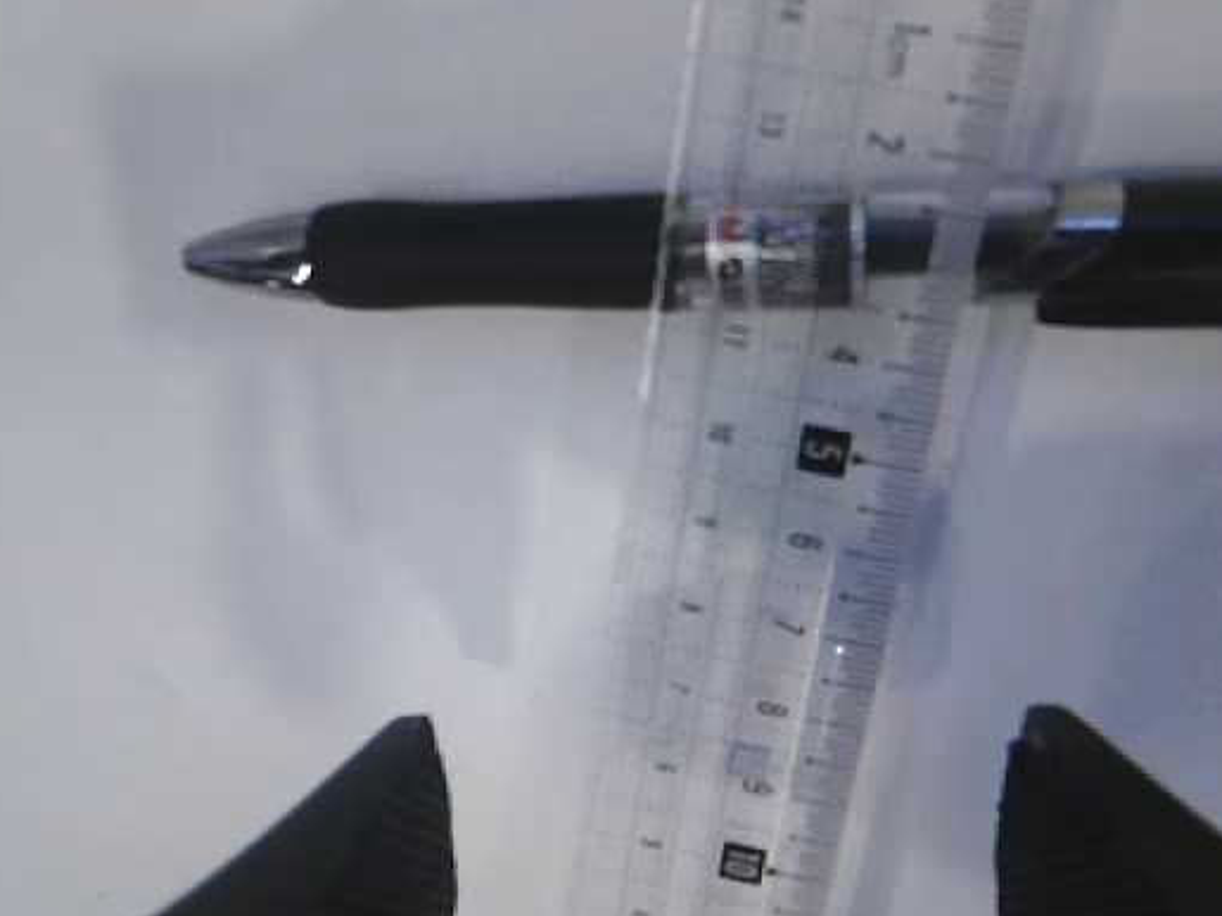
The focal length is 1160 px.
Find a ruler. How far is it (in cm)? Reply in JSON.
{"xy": [796, 425], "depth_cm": 12.3}
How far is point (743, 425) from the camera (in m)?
0.124
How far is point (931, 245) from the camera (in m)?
0.116
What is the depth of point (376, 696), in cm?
14.7
